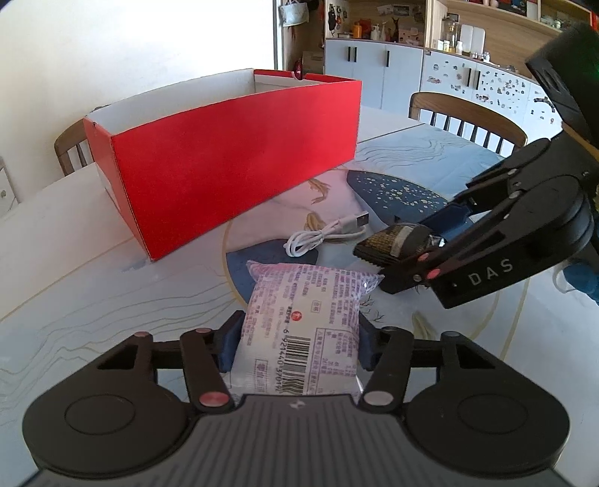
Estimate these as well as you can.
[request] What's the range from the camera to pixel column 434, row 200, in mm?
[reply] roughly 282 millimetres
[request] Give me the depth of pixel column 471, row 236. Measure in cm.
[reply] roughly 11.8 centimetres
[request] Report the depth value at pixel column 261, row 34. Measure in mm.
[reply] roughly 1021 millimetres
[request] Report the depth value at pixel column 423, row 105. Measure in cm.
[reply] roughly 83.3 centimetres
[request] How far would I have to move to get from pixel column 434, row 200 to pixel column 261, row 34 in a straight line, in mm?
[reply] roughly 1244 millimetres
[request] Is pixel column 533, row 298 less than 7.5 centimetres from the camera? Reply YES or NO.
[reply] NO
